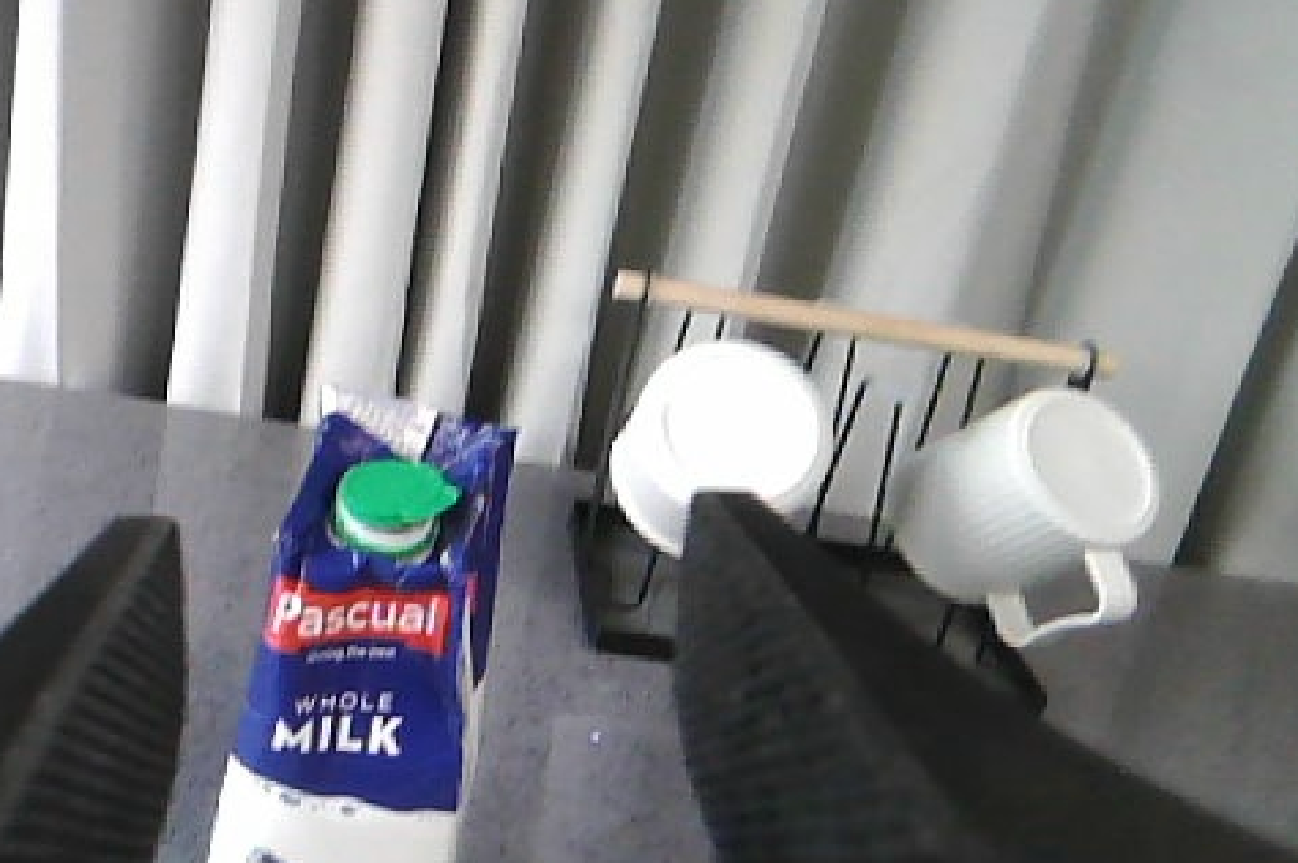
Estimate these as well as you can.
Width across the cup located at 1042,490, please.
approx. 0.118 meters
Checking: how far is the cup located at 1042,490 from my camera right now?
approx. 0.589 meters
